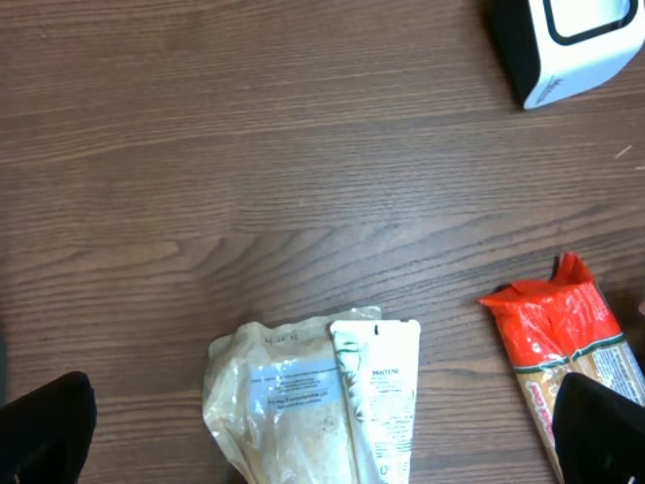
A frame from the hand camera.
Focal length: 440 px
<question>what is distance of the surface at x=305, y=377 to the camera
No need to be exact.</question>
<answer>332 mm</answer>
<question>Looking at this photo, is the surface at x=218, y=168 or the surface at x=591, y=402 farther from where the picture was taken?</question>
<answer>the surface at x=218, y=168</answer>
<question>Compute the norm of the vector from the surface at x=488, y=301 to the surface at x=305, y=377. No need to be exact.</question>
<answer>158 mm</answer>
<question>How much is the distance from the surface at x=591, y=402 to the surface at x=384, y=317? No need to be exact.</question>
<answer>281 mm</answer>
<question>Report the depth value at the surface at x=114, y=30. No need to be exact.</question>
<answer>388 mm</answer>
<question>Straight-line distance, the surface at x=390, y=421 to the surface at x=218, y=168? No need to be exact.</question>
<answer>245 mm</answer>
